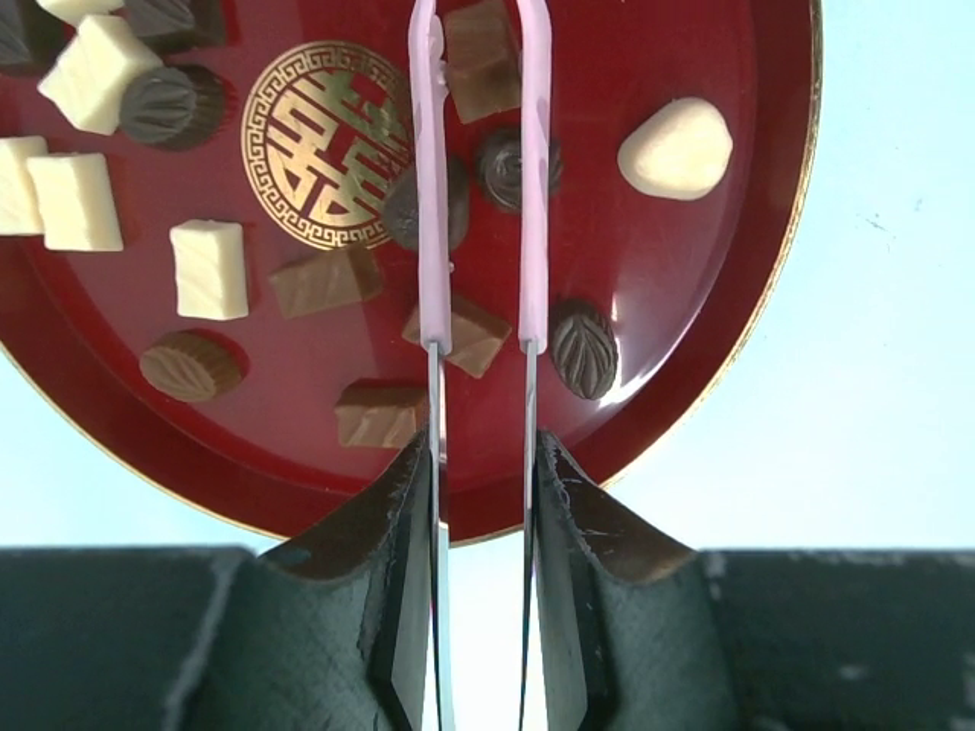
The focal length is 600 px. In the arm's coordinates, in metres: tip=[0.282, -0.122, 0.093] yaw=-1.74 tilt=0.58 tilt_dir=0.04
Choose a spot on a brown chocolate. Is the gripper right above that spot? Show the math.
Brown chocolate: pixel (485, 69)
Going straight down, the gripper lands at: (516, 350)
Gap right in the picture ≈ -0.009 m
Gap up in the picture ≈ 0.094 m
Picture right, in the arm's axes = (cos(yaw), sin(yaw)) = (cos(-1.74), sin(-1.74)) = (-0.168, -0.986)
Picture up, in the arm's axes = (-sin(yaw), cos(yaw)) = (0.986, -0.168)
Move = gap right × picture right + gap up × picture up = -0.009 × (-0.168, -0.986) + 0.094 × (0.986, -0.168) = (0.094, -0.007) m
Goal = tip + move = (0.282, -0.122) + (0.094, -0.007) = (0.376, -0.129) m
Length of the move = √(0.094² + (-0.007)²) = 0.094 m
Lined up (within 0.02 m)? 0.094 ≥ 0.02, so no
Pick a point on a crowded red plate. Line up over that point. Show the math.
Crowded red plate: pixel (686, 305)
Going straight down, the gripper lands at: (516, 350)
Gap right in the picture ≈ 0.061 m
Gap up in the picture ≈ 0.018 m
Picture right, in the arm's axes = (cos(yaw), sin(yaw)) = (cos(-1.74), sin(-1.74)) = (-0.168, -0.986)
Picture up, in the arm's axes = (-sin(yaw), cos(yaw)) = (0.986, -0.168)
Move = gap right × picture right + gap up × picture up = 0.061 × (-0.168, -0.986) + 0.018 × (0.986, -0.168) = (0.007, -0.063) m
Goal = tip + move = (0.282, -0.122) + (0.007, -0.063) = (0.289, -0.185) m
Length of the move = √(0.007² + (-0.063)²) = 0.063 m
Lined up already (within 0.02 m)? 0.063 ≥ 0.02, so no
